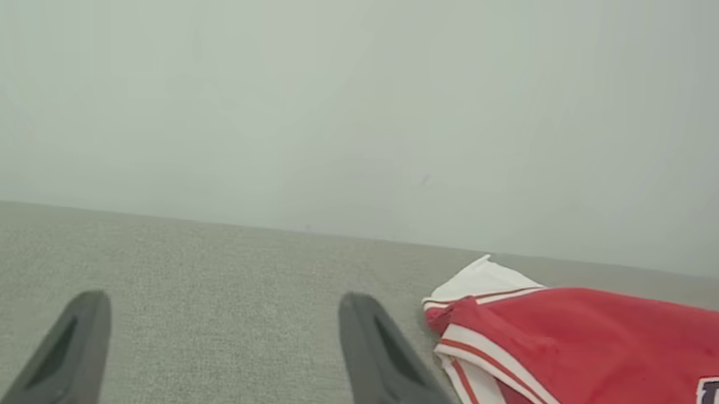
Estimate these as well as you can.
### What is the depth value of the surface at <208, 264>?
37.9 cm

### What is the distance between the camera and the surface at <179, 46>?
57.4 cm

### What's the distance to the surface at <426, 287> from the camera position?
42.1 cm

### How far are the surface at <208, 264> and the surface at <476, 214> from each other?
42.0 cm

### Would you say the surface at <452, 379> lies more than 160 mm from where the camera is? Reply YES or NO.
YES

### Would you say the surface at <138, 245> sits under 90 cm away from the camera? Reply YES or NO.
YES

